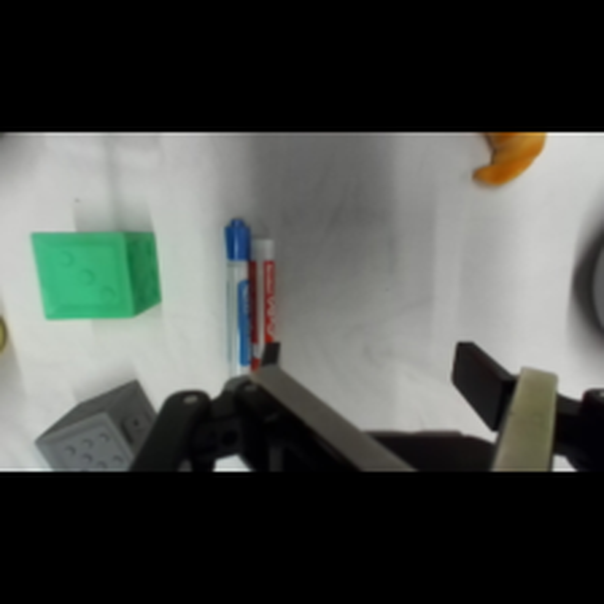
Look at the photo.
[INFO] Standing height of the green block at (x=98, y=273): 5.0cm
